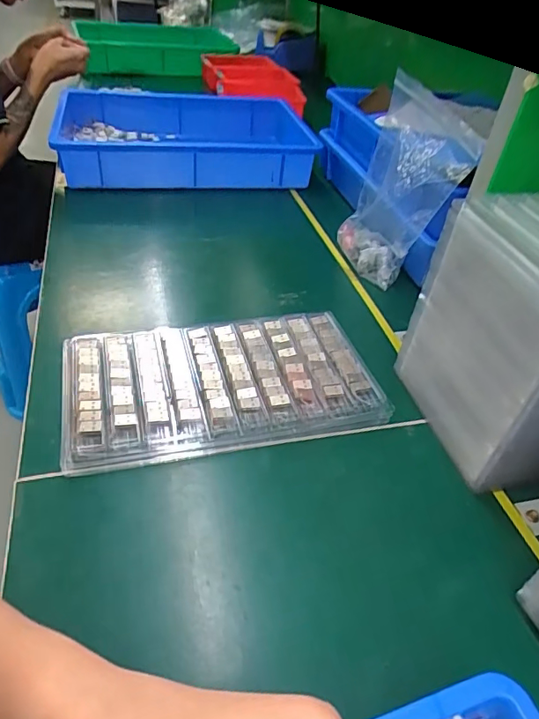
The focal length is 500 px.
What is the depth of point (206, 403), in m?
0.476
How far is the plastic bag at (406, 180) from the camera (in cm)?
62.3
